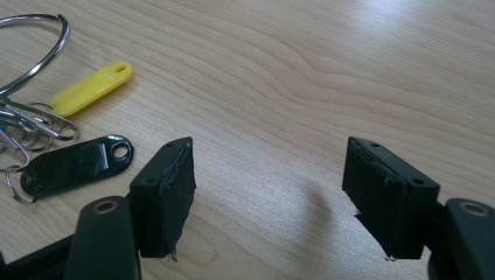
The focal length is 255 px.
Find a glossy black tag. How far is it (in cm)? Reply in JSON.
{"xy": [72, 167], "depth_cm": 11.5}
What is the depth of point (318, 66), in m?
0.158
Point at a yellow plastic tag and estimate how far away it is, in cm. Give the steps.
Location: (90, 87)
Endpoints: (52, 111), (131, 64)
Size in pixels = sqrt((131 - 52)^2 + (111 - 64)^2) = 92 px
Actual size ≈ 4.6 cm
Depth = focal length * actual size / size in pixels = 255 * 4.6 / 92 = 12.8 cm
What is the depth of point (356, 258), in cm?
10.8
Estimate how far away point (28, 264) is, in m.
0.056
